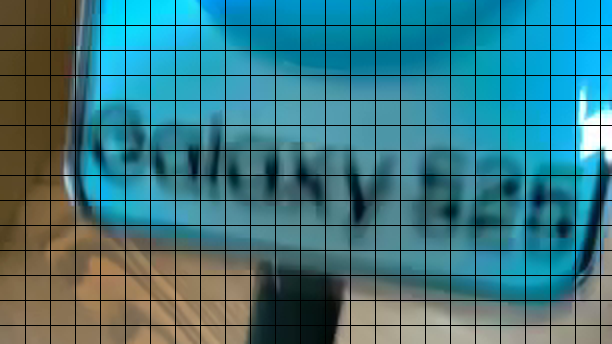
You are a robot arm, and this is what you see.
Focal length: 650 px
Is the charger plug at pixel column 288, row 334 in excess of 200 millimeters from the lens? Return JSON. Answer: {"estimate": false}
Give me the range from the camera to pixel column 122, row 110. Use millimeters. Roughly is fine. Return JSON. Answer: {"estimate_mm": 89}
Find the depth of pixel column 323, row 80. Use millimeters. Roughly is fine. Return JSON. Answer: {"estimate_mm": 83}
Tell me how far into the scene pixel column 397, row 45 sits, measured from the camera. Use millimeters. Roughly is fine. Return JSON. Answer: {"estimate_mm": 81}
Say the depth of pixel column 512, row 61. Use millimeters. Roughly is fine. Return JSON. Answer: {"estimate_mm": 80}
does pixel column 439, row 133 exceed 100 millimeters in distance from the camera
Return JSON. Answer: {"estimate": false}
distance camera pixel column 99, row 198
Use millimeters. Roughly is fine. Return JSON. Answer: {"estimate_mm": 90}
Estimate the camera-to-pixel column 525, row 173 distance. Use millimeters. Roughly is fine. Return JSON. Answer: {"estimate_mm": 80}
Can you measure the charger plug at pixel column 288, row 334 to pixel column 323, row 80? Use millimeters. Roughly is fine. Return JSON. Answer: {"estimate_mm": 34}
